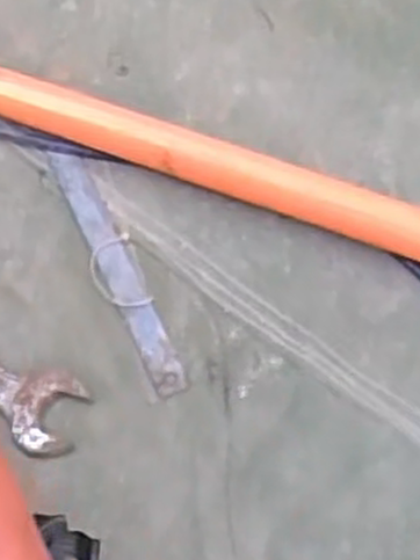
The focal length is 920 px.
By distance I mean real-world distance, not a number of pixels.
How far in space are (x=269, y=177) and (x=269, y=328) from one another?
0.104 metres

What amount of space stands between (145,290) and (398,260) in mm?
175

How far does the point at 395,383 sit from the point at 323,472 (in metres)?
0.081

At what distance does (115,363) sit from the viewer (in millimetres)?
619

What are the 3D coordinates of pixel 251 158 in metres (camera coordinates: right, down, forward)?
(0.028, -0.084, 0.640)

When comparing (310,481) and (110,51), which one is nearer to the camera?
(310,481)

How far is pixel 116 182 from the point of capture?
67.8cm

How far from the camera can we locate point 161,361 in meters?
0.615

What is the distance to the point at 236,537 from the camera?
56.0 cm

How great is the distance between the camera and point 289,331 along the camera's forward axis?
625mm

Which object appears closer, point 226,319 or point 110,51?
point 226,319

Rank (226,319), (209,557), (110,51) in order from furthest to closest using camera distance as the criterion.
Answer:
1. (110,51)
2. (226,319)
3. (209,557)

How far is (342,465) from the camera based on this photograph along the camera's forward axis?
574mm

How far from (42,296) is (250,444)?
0.595ft

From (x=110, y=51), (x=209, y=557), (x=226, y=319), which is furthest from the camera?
(x=110, y=51)

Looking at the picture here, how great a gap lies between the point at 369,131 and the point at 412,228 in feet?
0.363

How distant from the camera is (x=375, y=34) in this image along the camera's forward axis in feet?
2.383

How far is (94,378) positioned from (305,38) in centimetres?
32.0

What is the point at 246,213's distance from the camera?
0.656 m

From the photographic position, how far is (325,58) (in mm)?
720

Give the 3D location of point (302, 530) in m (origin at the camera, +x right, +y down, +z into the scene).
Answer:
(0.056, 0.153, 0.560)

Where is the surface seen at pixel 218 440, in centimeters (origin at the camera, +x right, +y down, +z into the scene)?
(0.5, 10.3, 58.9)
